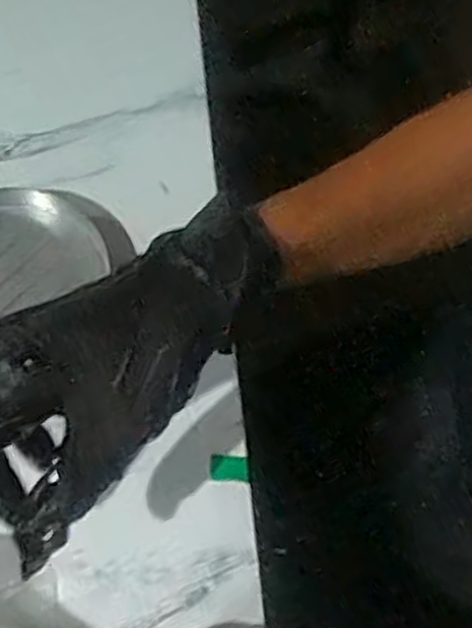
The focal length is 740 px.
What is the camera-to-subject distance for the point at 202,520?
35.2cm

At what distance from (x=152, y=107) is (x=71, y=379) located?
0.241m

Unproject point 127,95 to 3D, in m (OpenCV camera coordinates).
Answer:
(-0.069, -0.137, 0.448)

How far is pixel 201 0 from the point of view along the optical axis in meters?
0.485

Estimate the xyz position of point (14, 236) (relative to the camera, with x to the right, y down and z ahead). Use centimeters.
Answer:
(-12.4, -4.3, 40.3)

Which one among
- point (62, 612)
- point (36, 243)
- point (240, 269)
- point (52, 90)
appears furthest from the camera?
point (52, 90)

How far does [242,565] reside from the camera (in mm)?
345

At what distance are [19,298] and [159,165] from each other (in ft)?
0.380

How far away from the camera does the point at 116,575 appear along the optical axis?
34.1 centimetres

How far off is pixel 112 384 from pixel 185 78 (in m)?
0.259

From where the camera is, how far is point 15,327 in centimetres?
26.8

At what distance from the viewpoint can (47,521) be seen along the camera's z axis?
27.5cm

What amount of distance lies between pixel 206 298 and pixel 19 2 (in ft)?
1.054

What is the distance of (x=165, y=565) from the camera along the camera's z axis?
1.127 ft

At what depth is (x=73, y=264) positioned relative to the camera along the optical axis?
0.395 m

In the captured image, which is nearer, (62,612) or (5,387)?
(5,387)

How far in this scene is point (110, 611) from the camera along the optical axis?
33.6 centimetres

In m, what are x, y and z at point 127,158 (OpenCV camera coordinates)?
(-0.065, -0.093, 0.430)

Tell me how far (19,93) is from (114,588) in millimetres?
290

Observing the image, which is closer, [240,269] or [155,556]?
[240,269]

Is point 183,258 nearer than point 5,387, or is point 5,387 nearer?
point 5,387

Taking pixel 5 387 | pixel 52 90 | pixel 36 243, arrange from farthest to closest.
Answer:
1. pixel 52 90
2. pixel 36 243
3. pixel 5 387

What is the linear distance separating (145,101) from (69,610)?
282 millimetres
